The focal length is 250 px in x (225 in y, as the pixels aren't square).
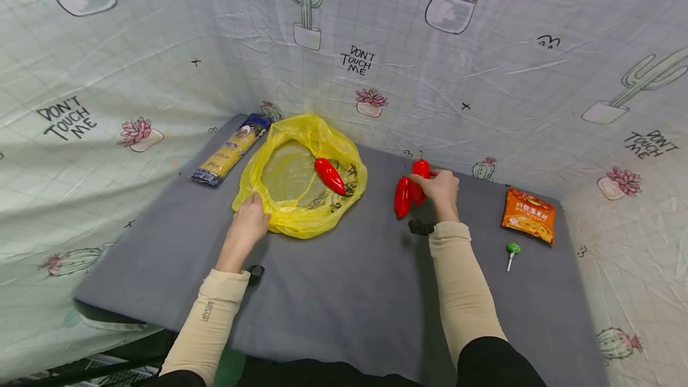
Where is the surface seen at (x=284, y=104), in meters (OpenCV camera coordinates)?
(-0.174, -0.278, 0.700)

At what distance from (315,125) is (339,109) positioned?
84 mm

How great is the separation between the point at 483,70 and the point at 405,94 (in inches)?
6.30

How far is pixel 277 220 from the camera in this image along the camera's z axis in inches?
21.45

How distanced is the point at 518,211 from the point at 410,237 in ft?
1.022

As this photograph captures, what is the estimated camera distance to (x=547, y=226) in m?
0.656

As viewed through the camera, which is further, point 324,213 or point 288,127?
point 288,127

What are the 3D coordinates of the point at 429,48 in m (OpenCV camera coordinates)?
(0.161, -0.315, 0.490)

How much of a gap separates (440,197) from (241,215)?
37.6 cm

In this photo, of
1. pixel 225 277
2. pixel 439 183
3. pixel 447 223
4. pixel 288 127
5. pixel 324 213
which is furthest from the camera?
pixel 288 127

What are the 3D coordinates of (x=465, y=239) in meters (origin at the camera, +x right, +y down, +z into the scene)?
(0.209, 0.085, 0.444)

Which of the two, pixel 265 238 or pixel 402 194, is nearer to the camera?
pixel 265 238

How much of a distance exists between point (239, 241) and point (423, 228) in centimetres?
34.4

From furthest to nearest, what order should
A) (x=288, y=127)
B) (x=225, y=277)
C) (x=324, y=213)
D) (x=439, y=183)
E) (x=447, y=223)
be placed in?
1. (x=288, y=127)
2. (x=324, y=213)
3. (x=439, y=183)
4. (x=447, y=223)
5. (x=225, y=277)

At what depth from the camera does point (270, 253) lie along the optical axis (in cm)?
53.5

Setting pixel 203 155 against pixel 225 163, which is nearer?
pixel 225 163

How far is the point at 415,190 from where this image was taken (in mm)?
595

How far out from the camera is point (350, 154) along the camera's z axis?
66.3cm

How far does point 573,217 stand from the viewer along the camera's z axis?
0.669 meters

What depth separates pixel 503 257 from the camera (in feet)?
1.980

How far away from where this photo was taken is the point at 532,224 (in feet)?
2.137

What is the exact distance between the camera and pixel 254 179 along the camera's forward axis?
60.9 centimetres

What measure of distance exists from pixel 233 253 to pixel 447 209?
1.269 feet
